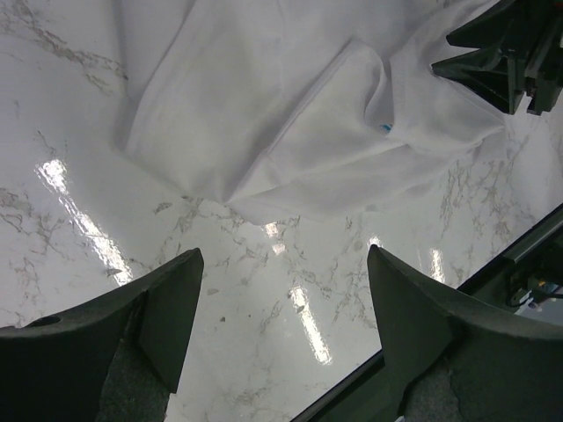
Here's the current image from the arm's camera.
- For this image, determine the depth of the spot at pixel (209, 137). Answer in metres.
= 0.27
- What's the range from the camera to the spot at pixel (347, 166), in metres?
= 0.32
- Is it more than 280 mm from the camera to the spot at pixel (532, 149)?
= Yes
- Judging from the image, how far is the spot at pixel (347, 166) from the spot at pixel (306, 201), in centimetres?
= 5
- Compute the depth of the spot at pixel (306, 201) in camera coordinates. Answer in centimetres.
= 31
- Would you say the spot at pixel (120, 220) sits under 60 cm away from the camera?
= Yes
